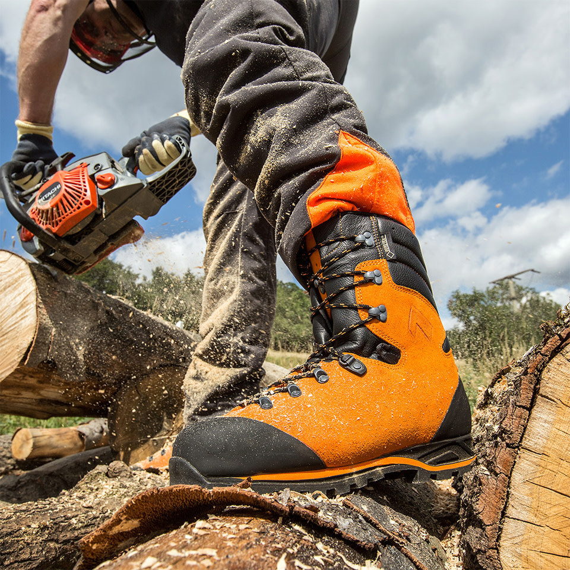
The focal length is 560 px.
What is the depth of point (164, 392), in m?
1.355
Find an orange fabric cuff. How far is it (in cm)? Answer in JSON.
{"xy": [360, 186], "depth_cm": 66.5}
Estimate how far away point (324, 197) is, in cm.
66.3
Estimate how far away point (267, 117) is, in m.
0.688
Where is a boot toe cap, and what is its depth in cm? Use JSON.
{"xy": [242, 448], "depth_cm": 61.2}
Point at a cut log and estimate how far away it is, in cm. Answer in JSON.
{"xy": [59, 440], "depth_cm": 154.9}
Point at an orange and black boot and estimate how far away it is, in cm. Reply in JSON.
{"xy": [347, 381], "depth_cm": 64.0}
